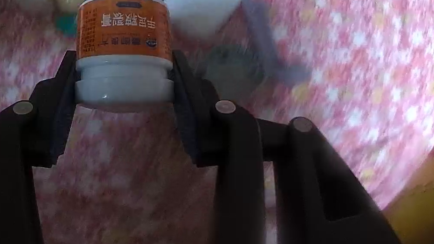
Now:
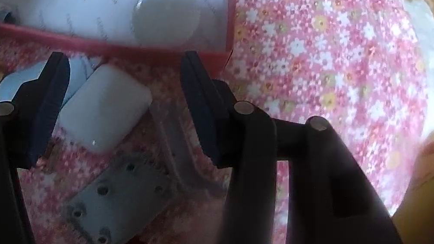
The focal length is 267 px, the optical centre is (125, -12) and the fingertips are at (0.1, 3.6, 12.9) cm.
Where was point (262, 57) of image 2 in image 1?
out of view
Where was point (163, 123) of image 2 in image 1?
[252, 19]
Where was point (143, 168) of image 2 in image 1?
[235, 57]
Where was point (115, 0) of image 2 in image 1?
out of view
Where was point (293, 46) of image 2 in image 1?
out of view
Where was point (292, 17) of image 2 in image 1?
out of view
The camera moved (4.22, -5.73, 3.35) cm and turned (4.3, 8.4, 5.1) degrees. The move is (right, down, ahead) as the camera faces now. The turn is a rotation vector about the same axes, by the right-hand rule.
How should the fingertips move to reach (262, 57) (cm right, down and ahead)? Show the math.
In image 1: out of view, so can't triangulate
Estimated depth ≈ 17.0 cm
Right of the camera ≈ 9.8 cm
Down from the camera ≈ 4.9 cm
Offset = (right, down, depth) - fingertips = (9.8, 4.9, 17.0) - (0.1, 3.6, 12.9) = (9.7, 1.3, 4.1) cm
Is that point where the fingertips would close? no
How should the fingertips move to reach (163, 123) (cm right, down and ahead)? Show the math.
In image 1: (252, 19)
Lens distortion: too large to triangulate
Estimated depth ≈ 14.7 cm
Right of the camera ≈ 2.3 cm
Down from the camera ≈ 8.3 cm
Offset = (right, down, depth) - fingertips = (2.3, 8.3, 14.7) - (0.1, 3.6, 12.9) = (2.2, 4.7, 1.8) cm
Is that point where the fingertips would close? no
